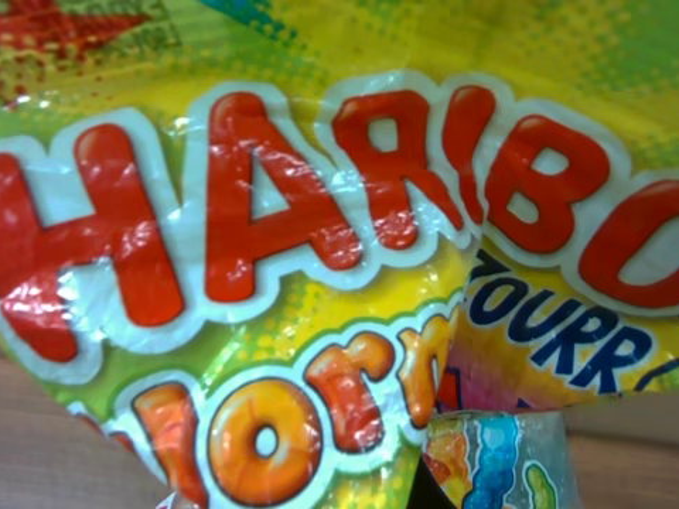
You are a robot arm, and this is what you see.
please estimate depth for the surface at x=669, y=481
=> about 10.0 inches
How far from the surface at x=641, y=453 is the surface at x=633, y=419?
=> about 0.8 inches
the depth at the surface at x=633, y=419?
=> about 10.7 inches
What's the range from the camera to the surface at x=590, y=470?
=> about 10.2 inches
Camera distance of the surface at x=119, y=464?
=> about 10.3 inches
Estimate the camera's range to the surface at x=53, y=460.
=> about 10.4 inches
